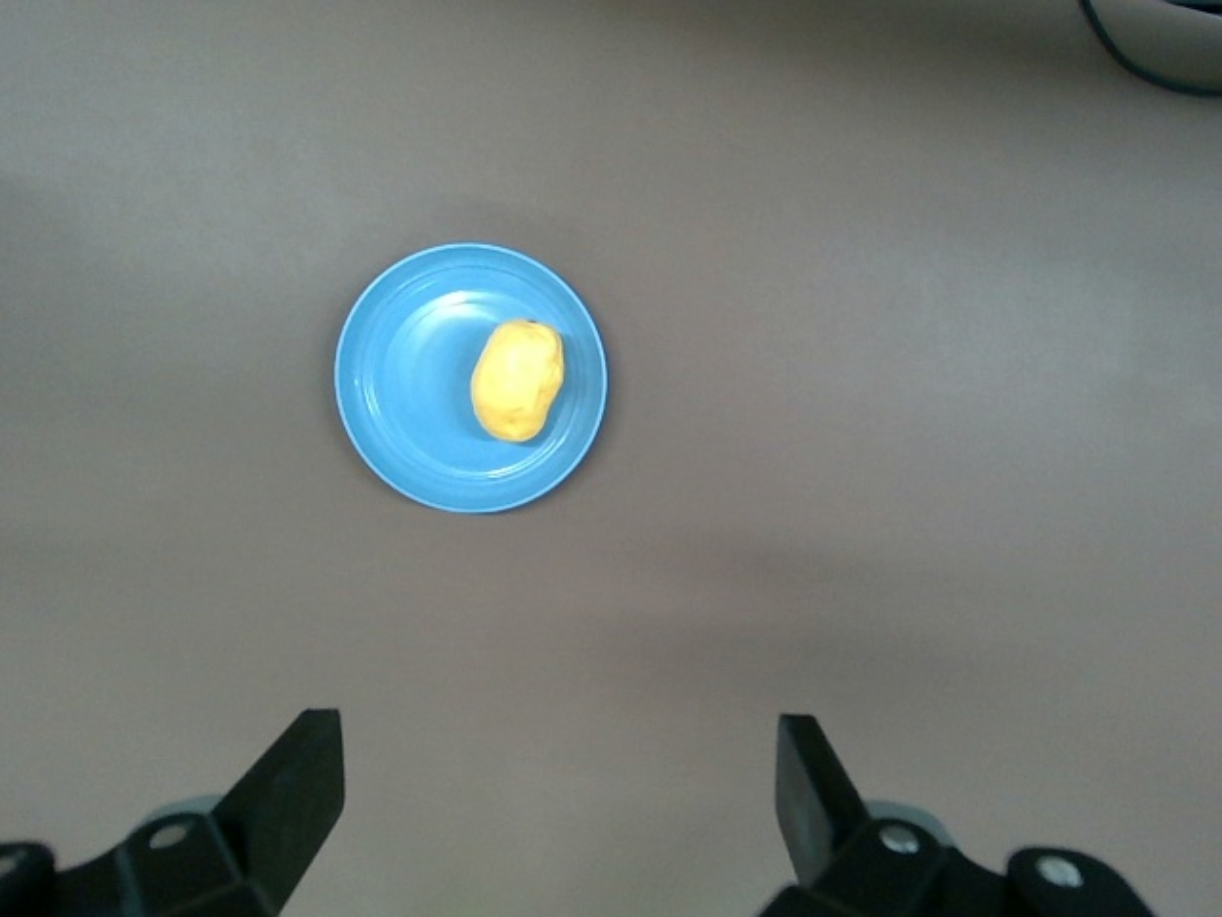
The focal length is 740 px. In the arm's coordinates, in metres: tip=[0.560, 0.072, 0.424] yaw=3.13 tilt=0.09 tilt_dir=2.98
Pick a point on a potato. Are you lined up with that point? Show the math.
Potato: at (520, 371)
Where the gripper would land: (547, 471)
Error right in the image: about -0.018 m
Error up in the image: about 0.076 m
Image right, in the arm's axes = (cos(yaw), sin(yaw)) = (cos(3.13), sin(3.13)) = (-1.000, 0.012)
Image up, in the arm's axes = (-sin(yaw), cos(yaw)) = (-0.012, -1.000)
Move = error right * image right + error up * image up = -0.018 * (-1.000, 0.012) + 0.076 * (-0.012, -1.000) = (0.017, -0.076) m
Target = tip + move = (0.560, 0.072) + (0.017, -0.076) = (0.577, -0.004) m
Distance to move = sqrt(0.017^2 + (-0.076)^2) = 0.078 m
Lined up (within 0.02 m)? 0.078 >= 0.02, so no
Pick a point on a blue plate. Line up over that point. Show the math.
Blue plate: at (417, 329)
Where the gripper would land: (547, 471)
Error right in the image: about -0.094 m
Error up in the image: about 0.108 m
Image right, in the arm's axes = (cos(yaw), sin(yaw)) = (cos(3.13), sin(3.13)) = (-1.000, 0.012)
Image up, in the arm's axes = (-sin(yaw), cos(yaw)) = (-0.012, -1.000)
Move = error right * image right + error up * image up = -0.094 * (-1.000, 0.012) + 0.108 * (-0.012, -1.000) = (0.093, -0.109) m
Target = tip + move = (0.560, 0.072) + (0.093, -0.109) = (0.653, -0.037) m
Distance to move = sqrt(0.093^2 + (-0.109)^2) = 0.143 m
Already lined up (within 0.02 m)? 0.143 >= 0.02, so no
